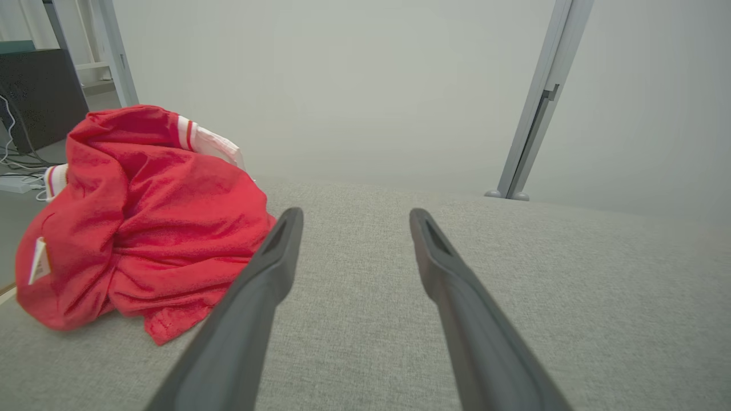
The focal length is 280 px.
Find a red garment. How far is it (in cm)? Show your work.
Pixel: (156, 224)
Endpoints: (68, 329), (190, 151)
Apparent size = sqrt((190 - 68)^2 + (329 - 151)^2) = 216 px
Real size ≈ 15.9 cm
Distance = focal length * real size / apparent size = 280 * 15.9 / 216 = 20.6 cm
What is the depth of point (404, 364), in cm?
19.3
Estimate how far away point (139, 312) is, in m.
0.205
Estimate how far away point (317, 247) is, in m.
0.295
